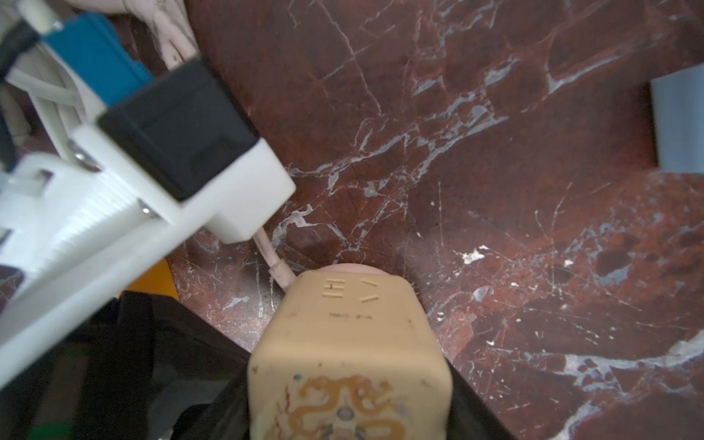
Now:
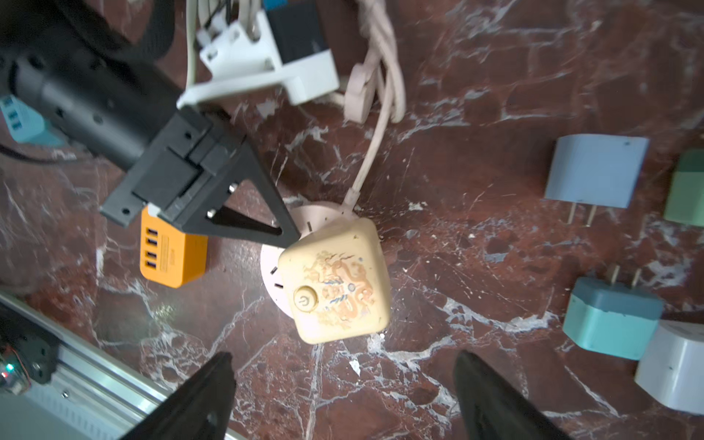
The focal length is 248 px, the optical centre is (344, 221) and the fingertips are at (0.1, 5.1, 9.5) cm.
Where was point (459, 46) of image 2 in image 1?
[450, 17]
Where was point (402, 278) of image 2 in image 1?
[491, 355]
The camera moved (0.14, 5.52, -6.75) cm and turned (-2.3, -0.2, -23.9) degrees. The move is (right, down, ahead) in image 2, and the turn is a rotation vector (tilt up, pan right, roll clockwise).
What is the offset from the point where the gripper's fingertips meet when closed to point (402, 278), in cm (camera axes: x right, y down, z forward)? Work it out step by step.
Match in image 1: (491, 355)
Lens distortion: small
With the camera's turn undone = (491, 355) rotated by (2.3, 0.2, 23.9) degrees = (425, 390)
Shift in y = 390 - 278 = 112 px
Pixels from centre = 390 - 221 = 169 px
Depth = (focal length × move down - pixels from centre × move ahead) / shift = (248 × 5.52 - 169 × (-6.75)) / 112 = (1368.96 - (-1140.75)) / 112 = 2509.71 / 112 = 22.4 cm
Right of the camera ≈ 5.3 cm
Down from the camera ≈ 4.8 cm
Offset = (right, down, depth) - fingertips = (5.3, 4.8, 22.4) - (0.1, 5.1, 9.5) = (5.2, -0.3, 12.9) cm
Would closing now pinch that exact spot? no
